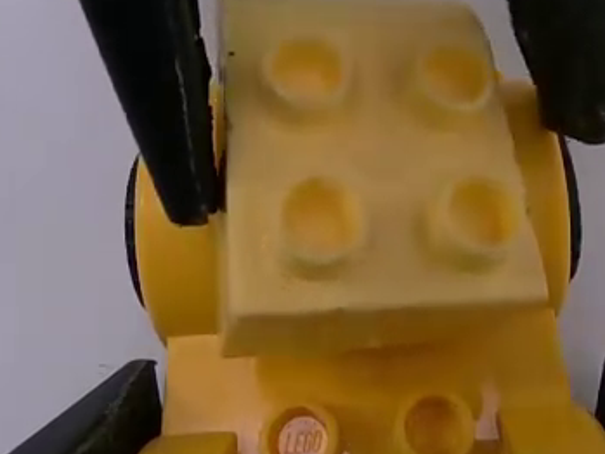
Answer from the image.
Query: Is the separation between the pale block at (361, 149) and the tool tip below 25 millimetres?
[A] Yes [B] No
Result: B
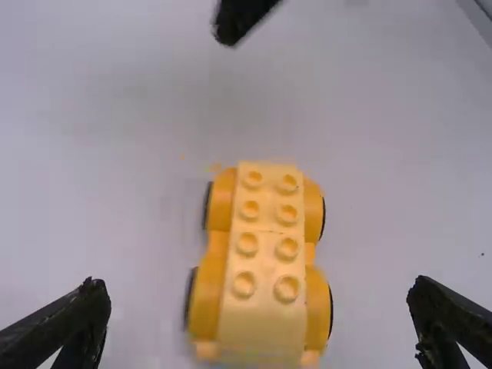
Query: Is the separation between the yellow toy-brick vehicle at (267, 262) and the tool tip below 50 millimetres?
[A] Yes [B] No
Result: A
